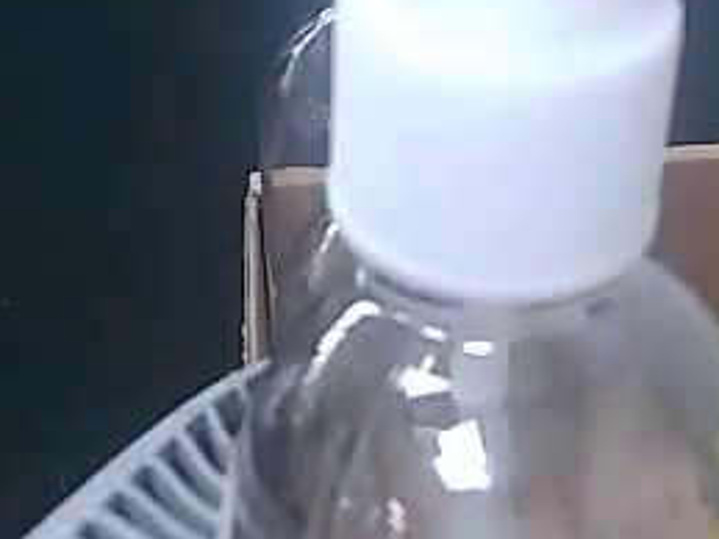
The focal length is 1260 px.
### Please compute the straight-line distance between the spot at pixel <226, 204> and the spot at pixel <84, 101>. (in centimeters) Return JSON.
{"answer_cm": 5.7}

### Can you tell if the spot at pixel <126, 65> is closer to the camera than the spot at pixel <48, 304>? Return JSON.
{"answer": false}

### In three-dimensional space, how far apart are the spot at pixel <45, 468> and the spot at pixel <714, 181>? (in centimeters) Return JSON.
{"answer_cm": 13.4}

### Roughly how far is the spot at pixel <43, 6> from the spot at pixel <126, 65> in the actual scene? (in centimeters) Return JSON.
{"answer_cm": 4.1}

### Guess how far the spot at pixel <43, 6> is from the lens. (in centimeters) Return JSON.
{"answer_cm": 37.0}

